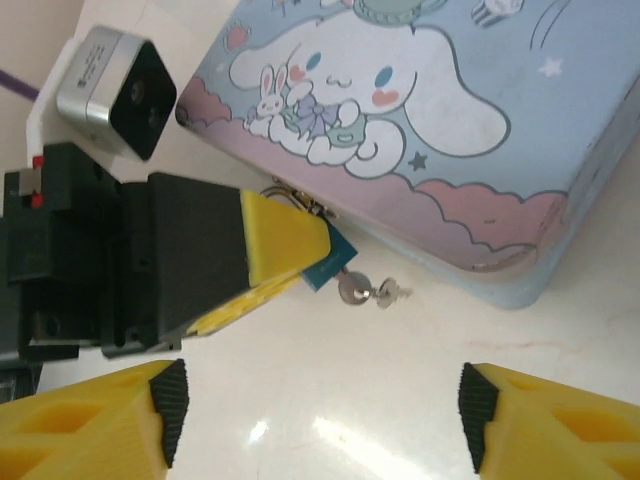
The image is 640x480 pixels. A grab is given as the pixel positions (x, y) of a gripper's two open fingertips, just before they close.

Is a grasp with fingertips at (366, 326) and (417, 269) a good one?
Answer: Yes

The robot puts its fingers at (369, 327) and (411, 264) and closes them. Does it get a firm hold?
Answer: Yes

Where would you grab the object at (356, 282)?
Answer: [[339, 331], [430, 241]]

